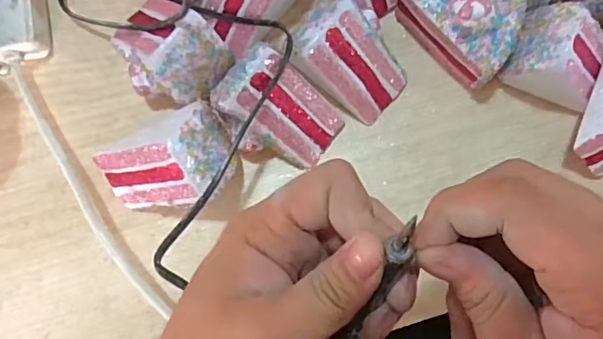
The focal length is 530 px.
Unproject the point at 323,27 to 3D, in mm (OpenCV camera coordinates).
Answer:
(15, -96, 354)

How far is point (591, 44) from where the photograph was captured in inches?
14.31

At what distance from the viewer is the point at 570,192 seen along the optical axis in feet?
0.577

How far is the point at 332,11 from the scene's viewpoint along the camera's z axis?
35.5 cm

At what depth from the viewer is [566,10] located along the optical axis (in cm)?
35.3

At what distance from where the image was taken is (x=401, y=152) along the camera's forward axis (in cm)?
40.9

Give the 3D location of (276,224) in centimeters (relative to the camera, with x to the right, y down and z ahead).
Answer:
(-1.0, 2.1, 20.8)

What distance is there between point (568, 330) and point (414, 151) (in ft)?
0.832

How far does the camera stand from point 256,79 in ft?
1.163

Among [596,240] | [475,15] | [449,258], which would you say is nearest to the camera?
[596,240]

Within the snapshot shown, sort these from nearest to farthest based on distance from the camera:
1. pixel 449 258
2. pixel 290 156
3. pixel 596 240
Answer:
pixel 596 240 → pixel 449 258 → pixel 290 156

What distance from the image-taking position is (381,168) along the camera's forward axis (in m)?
0.409

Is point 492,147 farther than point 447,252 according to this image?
Yes

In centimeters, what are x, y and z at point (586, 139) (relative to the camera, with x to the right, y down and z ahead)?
(20.3, -2.2, 36.0)

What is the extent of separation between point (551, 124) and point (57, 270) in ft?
1.284

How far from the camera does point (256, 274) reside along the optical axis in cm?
20.2

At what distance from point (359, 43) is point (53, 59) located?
238 mm

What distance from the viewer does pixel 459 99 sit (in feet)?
1.357

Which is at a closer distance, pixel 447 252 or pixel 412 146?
pixel 447 252

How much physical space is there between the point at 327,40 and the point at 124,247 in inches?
8.30

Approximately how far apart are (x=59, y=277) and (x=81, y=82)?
0.485 ft

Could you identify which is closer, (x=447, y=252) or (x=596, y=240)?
(x=596, y=240)
